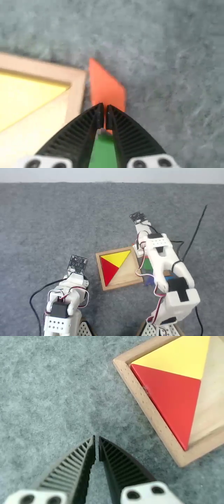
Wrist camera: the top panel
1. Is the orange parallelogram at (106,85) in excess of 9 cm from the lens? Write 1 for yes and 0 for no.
1
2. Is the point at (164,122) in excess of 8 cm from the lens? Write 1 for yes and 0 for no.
1
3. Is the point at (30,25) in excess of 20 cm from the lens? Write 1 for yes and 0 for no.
0
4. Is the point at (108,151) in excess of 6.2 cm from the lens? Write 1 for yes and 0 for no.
1
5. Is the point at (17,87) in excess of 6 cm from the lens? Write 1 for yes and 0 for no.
1
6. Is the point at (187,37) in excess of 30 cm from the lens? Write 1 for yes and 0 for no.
0
